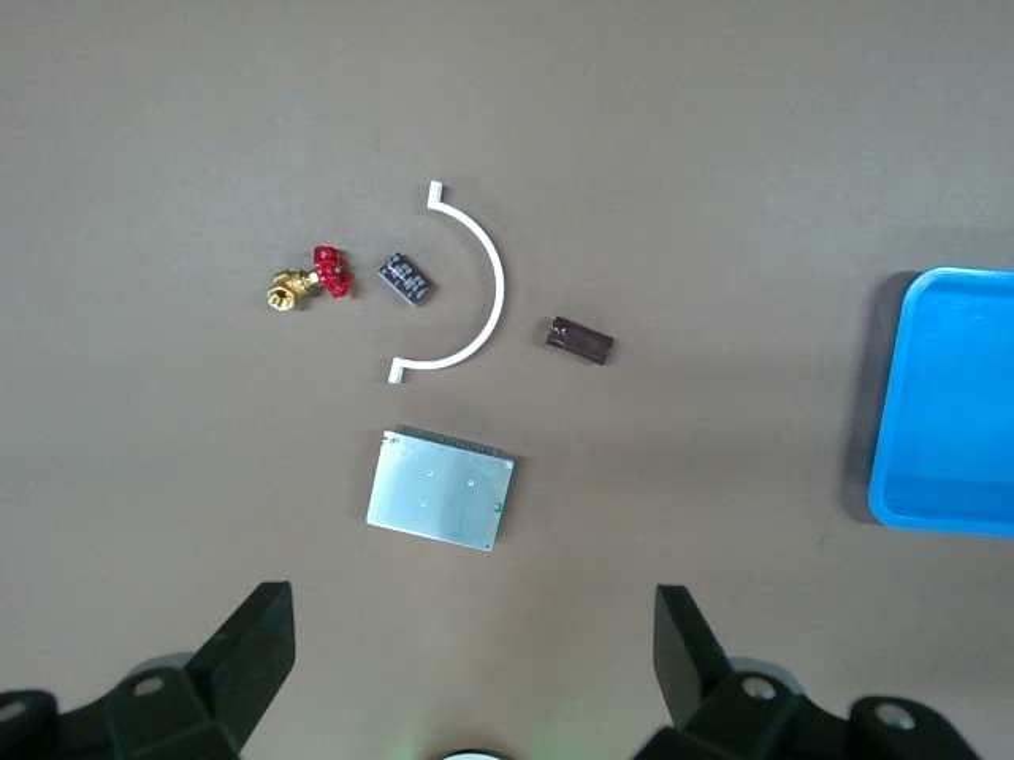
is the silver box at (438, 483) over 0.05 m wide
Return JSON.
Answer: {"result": true}
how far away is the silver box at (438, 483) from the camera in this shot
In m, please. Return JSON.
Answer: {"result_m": 0.608}
